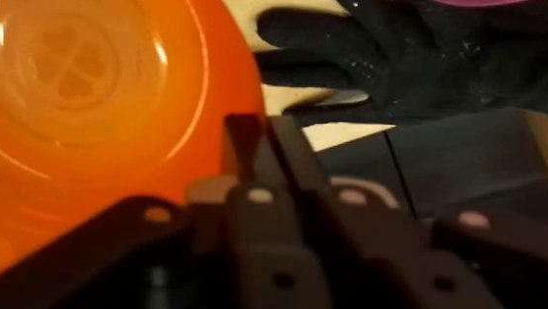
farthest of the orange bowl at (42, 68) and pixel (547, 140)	pixel (547, 140)
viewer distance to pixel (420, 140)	2.57 m
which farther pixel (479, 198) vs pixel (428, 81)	pixel (479, 198)
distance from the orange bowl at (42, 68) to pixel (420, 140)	2.44 m
